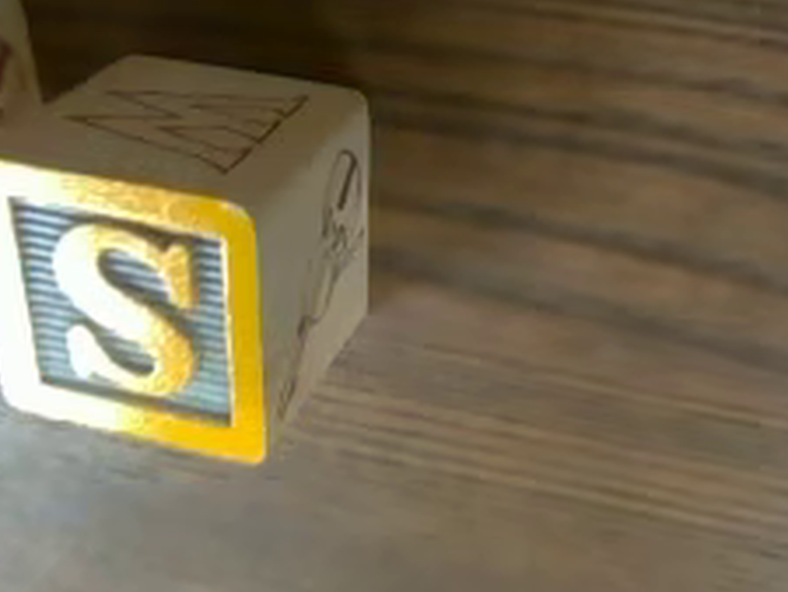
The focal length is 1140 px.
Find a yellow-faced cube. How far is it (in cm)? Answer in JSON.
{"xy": [166, 197], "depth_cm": 10.4}
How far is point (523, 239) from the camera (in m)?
0.132
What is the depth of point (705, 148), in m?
0.122
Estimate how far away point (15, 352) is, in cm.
11.7
